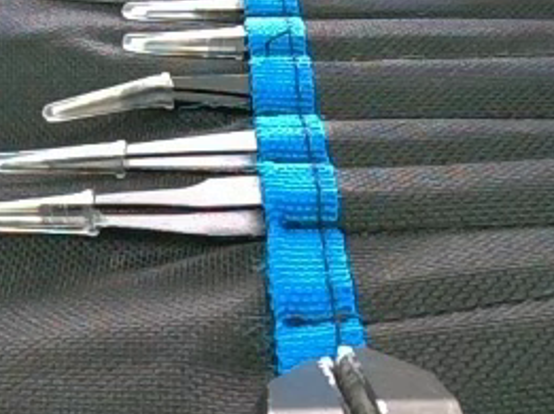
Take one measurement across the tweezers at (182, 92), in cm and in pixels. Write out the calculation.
Physical size: about 3.9 cm
Edge pixels: (57, 101), (250, 88)
Size in pixels = sqrt((250 - 57)^2 + (101 - 88)^2) = 193 px
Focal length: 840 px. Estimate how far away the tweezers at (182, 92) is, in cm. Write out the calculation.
Depth = focal length * physical size / size in pixels = 840 * 3.9 / 193 = 17.0 cm
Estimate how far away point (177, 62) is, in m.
0.177
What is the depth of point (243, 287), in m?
0.132
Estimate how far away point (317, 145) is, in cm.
15.1
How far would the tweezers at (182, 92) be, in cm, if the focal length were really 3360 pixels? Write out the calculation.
Depth = focal length * physical size / size in pixels = 3360 * 3.9 / 193 = 67.9 cm
